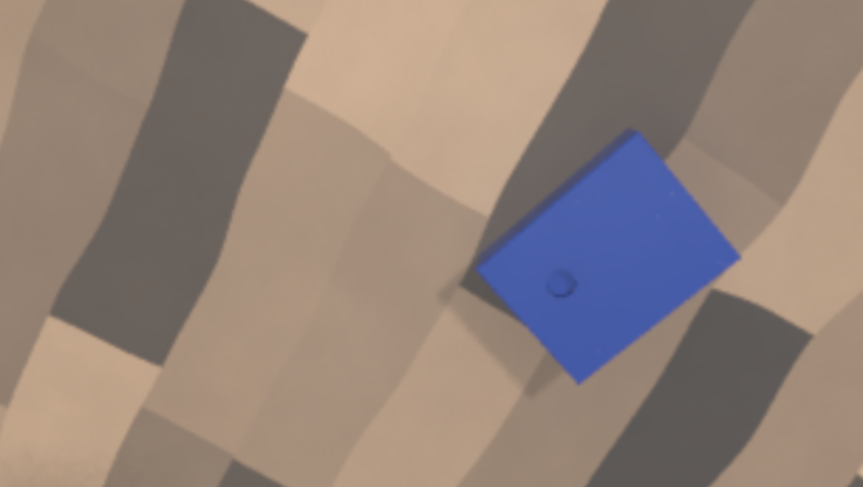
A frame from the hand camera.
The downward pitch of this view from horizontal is 76 deg.
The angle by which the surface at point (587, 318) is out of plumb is 90 deg.
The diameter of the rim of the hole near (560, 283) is 0.01 m.
